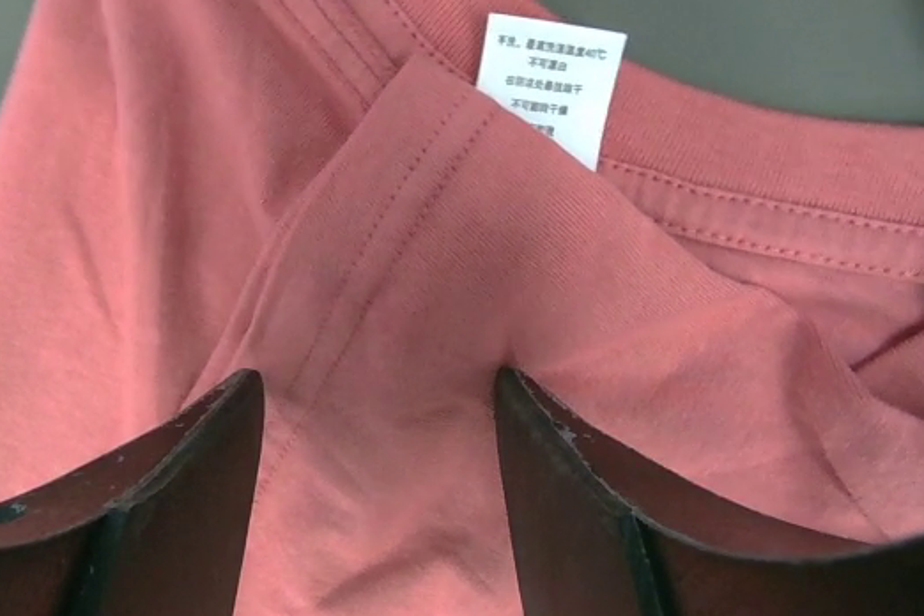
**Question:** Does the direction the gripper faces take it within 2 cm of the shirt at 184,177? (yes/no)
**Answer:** No.

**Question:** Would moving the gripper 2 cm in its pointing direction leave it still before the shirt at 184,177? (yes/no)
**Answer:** Yes.

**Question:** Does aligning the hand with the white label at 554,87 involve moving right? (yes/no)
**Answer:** Yes.

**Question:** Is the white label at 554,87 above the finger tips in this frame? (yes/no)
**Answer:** Yes.

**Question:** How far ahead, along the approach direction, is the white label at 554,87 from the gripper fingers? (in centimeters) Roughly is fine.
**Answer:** Estimated 4 cm.

